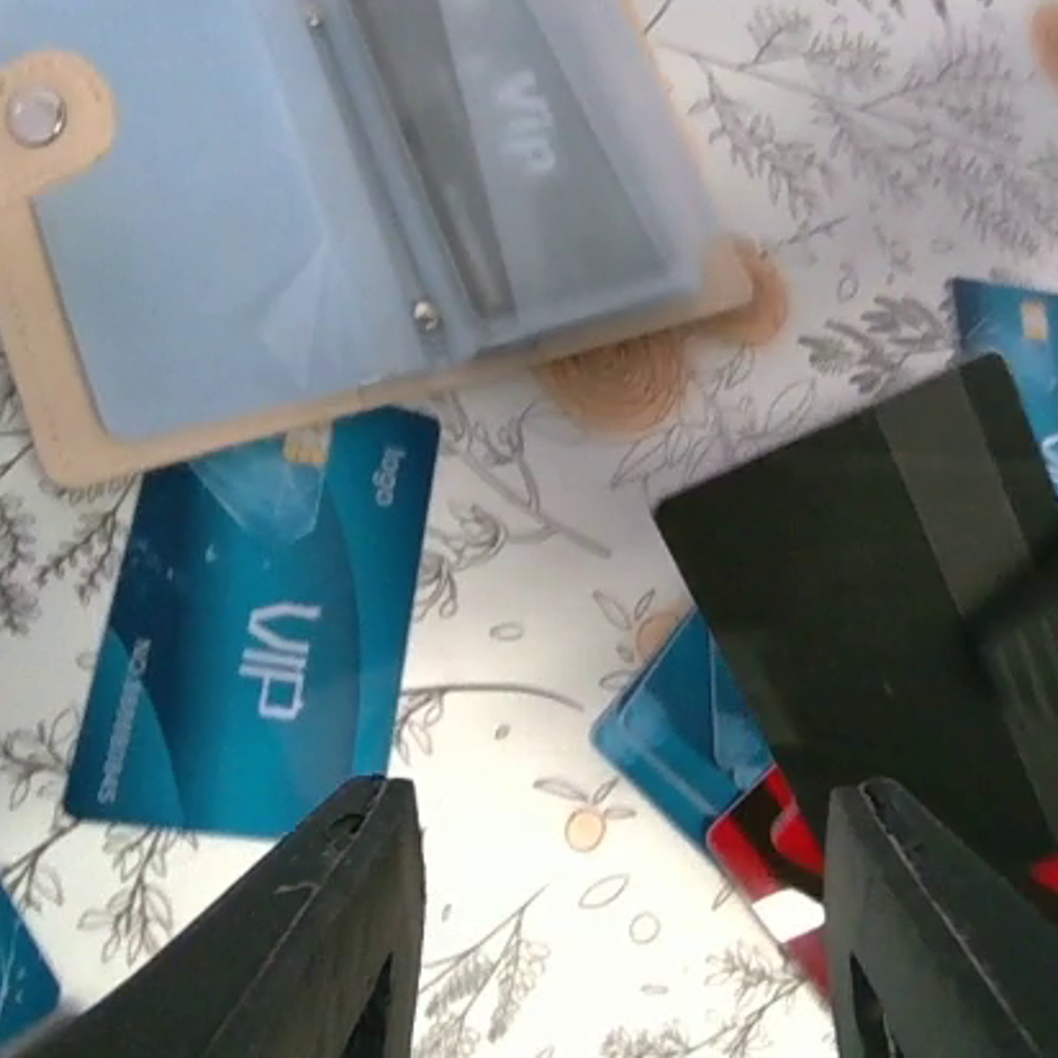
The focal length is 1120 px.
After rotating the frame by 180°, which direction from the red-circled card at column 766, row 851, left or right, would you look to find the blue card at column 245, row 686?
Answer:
right
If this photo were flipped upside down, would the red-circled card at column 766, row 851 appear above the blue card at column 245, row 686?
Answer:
yes
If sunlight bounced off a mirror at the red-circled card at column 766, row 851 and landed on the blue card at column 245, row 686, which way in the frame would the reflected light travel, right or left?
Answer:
left
